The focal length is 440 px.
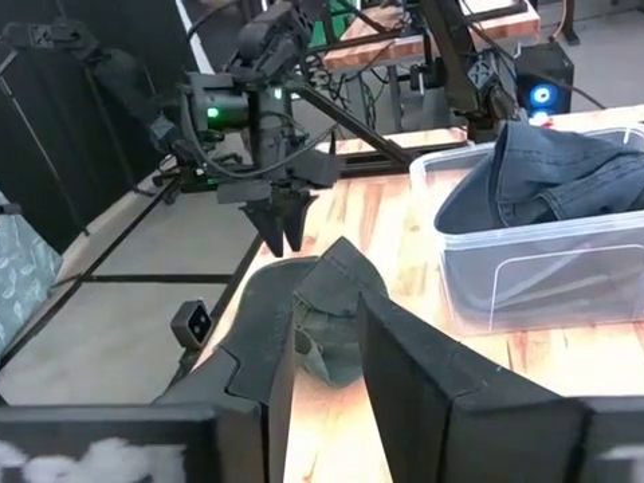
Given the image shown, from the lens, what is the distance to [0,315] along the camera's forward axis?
6.563 feet

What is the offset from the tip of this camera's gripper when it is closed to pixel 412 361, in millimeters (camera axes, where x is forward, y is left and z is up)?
(-37, -12, -2)

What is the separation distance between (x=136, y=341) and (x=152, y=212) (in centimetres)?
124.5

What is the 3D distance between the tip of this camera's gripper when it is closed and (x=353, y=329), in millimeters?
424

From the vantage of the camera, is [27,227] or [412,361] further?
[27,227]

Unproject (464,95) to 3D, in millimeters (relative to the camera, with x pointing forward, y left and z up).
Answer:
(710, -227, 233)

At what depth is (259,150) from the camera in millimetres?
502

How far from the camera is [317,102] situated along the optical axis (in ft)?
2.565

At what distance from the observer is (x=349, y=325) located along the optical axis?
532 mm

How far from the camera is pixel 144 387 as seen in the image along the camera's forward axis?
1640mm

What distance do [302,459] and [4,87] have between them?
2645mm

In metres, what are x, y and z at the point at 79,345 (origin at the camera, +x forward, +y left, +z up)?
(1.920, 1.113, -0.478)

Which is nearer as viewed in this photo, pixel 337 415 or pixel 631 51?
pixel 337 415

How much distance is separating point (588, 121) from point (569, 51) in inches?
124.17

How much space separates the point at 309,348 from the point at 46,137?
2665 millimetres

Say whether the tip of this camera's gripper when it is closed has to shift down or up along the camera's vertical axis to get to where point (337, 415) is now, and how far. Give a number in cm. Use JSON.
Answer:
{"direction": "down", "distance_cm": 15.9}

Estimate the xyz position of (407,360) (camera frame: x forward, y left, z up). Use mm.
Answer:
(75, -14, -20)

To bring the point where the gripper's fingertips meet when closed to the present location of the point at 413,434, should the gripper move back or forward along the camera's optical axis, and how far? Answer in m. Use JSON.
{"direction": "back", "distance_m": 0.035}

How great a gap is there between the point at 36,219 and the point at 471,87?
2.556 metres

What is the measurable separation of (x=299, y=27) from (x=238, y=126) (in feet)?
0.421

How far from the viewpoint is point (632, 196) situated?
0.443m

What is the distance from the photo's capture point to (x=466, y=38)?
65.6 cm

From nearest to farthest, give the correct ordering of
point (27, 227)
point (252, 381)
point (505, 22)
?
point (252, 381)
point (505, 22)
point (27, 227)

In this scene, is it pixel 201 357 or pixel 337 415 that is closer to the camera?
pixel 337 415

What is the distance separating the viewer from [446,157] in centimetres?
53.7

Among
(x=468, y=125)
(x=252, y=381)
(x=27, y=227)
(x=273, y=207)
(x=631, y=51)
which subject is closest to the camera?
(x=252, y=381)

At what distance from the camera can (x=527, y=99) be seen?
2.283 meters
